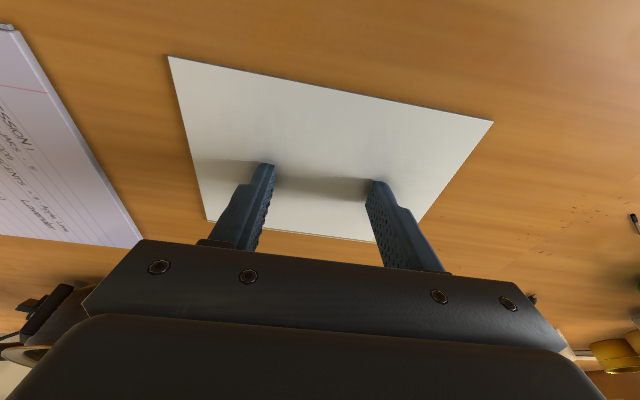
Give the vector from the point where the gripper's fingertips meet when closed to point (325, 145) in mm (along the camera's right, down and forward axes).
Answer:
(2, -22, -19)

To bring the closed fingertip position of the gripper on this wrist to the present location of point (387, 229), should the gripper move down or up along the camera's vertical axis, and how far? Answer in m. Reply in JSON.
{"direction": "down", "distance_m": 0.024}

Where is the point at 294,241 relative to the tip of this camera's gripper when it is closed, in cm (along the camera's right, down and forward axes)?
(-2.4, 4.5, 5.2)

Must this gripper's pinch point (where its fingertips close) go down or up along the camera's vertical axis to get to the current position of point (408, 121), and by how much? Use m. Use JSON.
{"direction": "up", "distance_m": 0.032}

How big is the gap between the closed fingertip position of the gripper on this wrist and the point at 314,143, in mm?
31

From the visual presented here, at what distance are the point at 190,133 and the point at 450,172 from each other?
0.505ft

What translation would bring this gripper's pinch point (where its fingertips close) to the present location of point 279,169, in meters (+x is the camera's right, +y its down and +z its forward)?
(-0.027, -0.010, -0.006)

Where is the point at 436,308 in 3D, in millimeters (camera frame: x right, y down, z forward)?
(30, 28, 60)

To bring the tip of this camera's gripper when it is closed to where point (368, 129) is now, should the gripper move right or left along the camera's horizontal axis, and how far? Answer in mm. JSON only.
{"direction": "right", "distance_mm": 24}

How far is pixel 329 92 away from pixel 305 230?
0.109m

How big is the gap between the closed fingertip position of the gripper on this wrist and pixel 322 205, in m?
0.020

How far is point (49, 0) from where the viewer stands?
93mm

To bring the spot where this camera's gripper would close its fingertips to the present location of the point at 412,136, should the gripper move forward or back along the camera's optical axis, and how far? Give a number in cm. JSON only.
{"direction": "back", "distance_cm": 2.4}

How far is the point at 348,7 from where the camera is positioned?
9.3 cm

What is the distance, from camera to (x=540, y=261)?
21.7 cm

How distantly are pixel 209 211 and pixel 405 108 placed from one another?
0.148 metres

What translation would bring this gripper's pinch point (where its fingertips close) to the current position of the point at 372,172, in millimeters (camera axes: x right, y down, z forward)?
(31, -8, -6)

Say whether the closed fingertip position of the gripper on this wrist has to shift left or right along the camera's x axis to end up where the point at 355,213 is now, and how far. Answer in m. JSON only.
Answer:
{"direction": "right", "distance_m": 0.025}

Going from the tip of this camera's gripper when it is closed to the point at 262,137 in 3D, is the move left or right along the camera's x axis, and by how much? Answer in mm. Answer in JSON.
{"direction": "left", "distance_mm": 34}

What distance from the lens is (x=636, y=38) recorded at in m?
0.097
